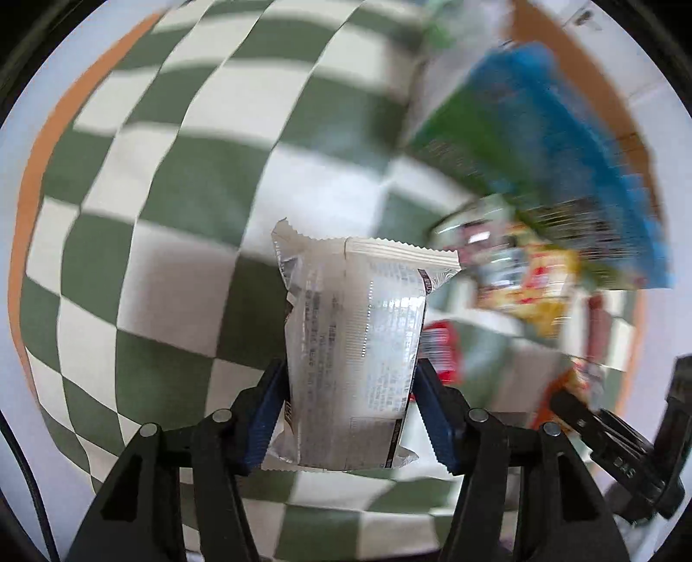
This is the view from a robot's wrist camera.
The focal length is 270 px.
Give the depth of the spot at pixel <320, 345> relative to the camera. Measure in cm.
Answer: Approximately 8.4 cm
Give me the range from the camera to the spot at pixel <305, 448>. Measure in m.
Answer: Approximately 0.090 m
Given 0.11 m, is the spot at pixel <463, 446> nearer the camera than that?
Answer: Yes
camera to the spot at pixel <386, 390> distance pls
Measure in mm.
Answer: Approximately 85 mm
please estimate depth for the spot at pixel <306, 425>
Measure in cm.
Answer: Approximately 8.9 cm
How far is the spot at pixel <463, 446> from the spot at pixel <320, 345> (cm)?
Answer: Approximately 5.6 cm
